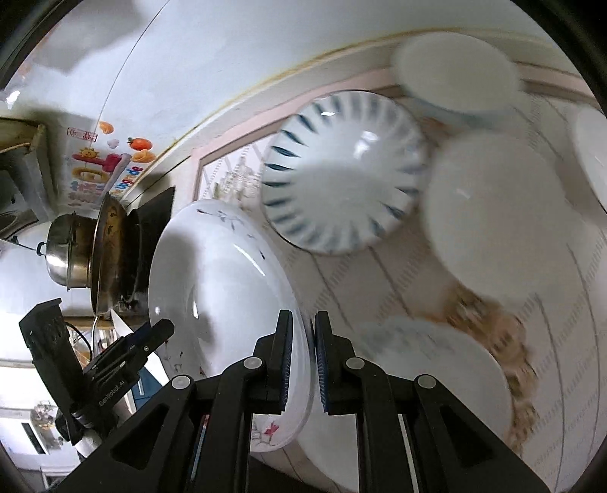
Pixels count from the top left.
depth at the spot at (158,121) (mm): 306
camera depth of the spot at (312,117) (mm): 237
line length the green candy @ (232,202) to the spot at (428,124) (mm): Not found
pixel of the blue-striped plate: (342,170)
